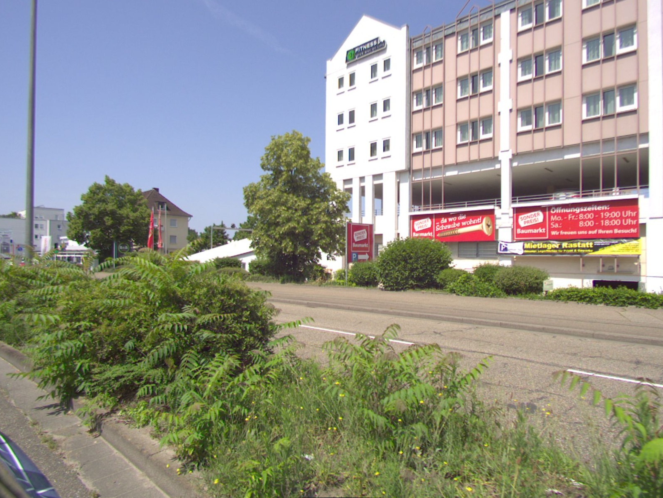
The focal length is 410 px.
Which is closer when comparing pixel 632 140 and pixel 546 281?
pixel 546 281

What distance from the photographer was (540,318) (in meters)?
10.3

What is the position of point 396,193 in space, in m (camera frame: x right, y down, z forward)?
(4.72, -3.87, 29.63)

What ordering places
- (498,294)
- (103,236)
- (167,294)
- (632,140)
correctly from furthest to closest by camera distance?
1. (103,236)
2. (632,140)
3. (167,294)
4. (498,294)

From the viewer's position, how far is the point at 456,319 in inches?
427

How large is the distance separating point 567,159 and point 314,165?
46.8 feet

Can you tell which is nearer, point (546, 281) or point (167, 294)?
point (546, 281)

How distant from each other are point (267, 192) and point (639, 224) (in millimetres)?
19132

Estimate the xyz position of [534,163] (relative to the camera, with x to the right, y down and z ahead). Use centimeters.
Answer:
(1200, -490, 2412)

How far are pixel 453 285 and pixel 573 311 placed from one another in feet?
17.8

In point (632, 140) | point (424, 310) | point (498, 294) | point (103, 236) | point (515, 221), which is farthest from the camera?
point (103, 236)

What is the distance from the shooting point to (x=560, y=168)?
25425mm

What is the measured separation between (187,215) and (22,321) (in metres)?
71.9

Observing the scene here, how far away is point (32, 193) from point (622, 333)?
44.5 feet

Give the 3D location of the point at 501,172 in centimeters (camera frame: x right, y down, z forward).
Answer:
(1115, -484, 2687)

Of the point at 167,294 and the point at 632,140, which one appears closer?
the point at 167,294

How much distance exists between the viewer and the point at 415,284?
59.6 ft

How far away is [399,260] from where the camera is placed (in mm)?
18157

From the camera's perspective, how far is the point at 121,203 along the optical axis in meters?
50.5

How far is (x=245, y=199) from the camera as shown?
26208 mm

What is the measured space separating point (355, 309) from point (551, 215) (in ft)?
48.9

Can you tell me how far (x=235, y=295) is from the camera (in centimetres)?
1820

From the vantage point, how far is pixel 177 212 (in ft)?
242
